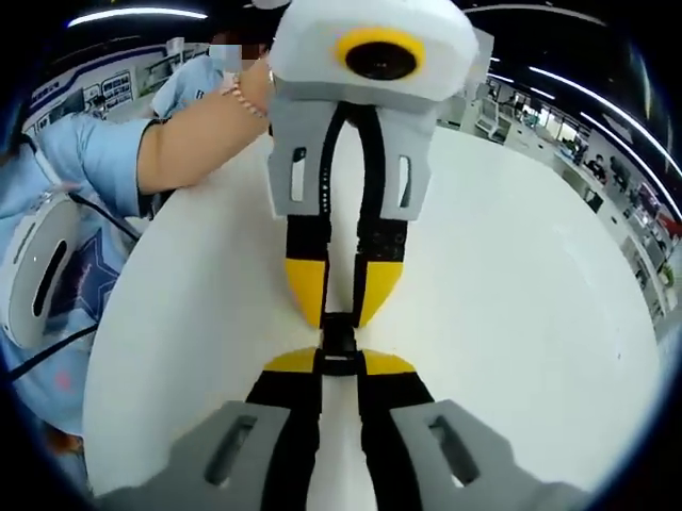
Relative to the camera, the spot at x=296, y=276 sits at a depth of 133 millimeters.
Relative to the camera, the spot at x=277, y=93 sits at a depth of 88 millimeters.
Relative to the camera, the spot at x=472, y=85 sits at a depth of 2366 millimeters.
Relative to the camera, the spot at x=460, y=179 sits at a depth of 313 millimeters.
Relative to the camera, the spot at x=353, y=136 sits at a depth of 394 millimeters.
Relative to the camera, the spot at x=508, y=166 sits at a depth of 419 millimeters.
